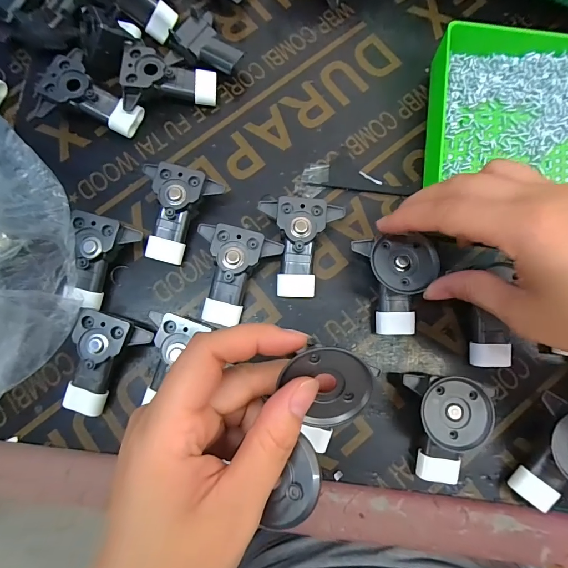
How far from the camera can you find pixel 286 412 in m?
0.145

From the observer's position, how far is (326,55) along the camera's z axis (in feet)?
0.949

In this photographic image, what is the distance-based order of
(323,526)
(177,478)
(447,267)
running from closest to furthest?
(177,478) → (323,526) → (447,267)

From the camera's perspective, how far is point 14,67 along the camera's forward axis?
11.19 inches

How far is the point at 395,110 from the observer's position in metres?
0.282

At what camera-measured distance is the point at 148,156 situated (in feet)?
0.889

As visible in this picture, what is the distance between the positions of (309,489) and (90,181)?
254 mm

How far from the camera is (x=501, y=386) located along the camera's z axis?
0.243 meters

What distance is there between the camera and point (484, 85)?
0.267 m

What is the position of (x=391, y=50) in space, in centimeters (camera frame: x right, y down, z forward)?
(8.6, -18.8, 29.0)

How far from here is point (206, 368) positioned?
0.139 m

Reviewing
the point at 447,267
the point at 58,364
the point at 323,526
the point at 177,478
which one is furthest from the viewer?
the point at 447,267

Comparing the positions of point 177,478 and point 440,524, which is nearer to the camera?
point 177,478

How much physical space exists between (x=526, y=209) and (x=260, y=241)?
14.3 centimetres

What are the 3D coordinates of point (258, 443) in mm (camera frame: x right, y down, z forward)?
(-10, 64, 141)

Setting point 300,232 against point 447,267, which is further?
point 447,267

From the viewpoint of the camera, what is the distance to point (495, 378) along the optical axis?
0.245 metres

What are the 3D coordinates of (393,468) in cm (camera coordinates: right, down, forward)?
(7.1, 12.1, 23.1)

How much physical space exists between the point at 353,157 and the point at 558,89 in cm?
15.4

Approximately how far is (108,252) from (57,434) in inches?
4.90

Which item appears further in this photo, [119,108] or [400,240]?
[119,108]

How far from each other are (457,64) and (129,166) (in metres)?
0.256

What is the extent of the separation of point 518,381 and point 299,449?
0.178 m
